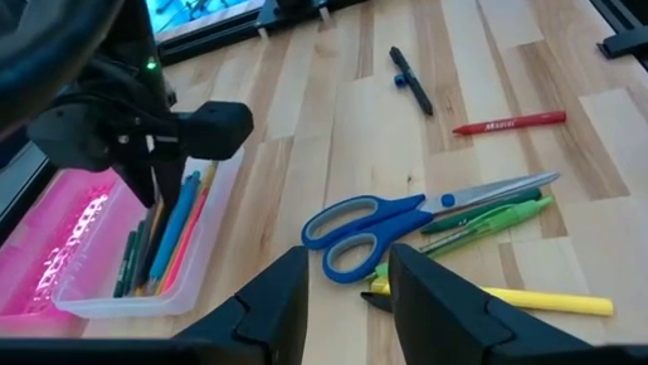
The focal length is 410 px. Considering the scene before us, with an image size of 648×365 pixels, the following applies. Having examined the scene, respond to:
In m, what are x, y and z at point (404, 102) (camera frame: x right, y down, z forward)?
(0.083, -0.082, 0.425)

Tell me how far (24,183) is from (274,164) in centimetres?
39.7

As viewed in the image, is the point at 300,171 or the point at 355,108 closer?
the point at 300,171

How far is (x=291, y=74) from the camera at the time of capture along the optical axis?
21.73 inches

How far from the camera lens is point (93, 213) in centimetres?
47.4

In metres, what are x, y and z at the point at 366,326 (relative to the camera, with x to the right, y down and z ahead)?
(0.028, 0.096, 0.270)

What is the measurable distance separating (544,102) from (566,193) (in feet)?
0.34

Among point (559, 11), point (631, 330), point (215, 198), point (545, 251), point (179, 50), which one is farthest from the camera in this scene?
point (179, 50)

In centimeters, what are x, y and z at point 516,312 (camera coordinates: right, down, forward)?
(3.3, 2.2, 6.9)

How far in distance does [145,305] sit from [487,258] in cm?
25.3

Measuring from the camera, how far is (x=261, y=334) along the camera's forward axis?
61 mm

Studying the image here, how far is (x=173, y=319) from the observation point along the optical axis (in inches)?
12.96

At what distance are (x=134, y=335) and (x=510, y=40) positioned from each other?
0.46 meters

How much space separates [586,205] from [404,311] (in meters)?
0.25

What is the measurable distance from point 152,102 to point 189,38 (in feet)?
1.66

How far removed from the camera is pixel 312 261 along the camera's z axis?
323 mm

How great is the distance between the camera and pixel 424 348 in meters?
0.08

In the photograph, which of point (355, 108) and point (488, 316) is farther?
point (355, 108)

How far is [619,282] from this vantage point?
0.779 feet

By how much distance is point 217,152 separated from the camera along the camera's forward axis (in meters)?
0.30

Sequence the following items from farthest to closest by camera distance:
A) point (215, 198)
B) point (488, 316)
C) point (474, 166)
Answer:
point (215, 198) → point (474, 166) → point (488, 316)

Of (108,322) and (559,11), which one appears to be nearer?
(108,322)

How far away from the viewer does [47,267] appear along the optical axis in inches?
16.97
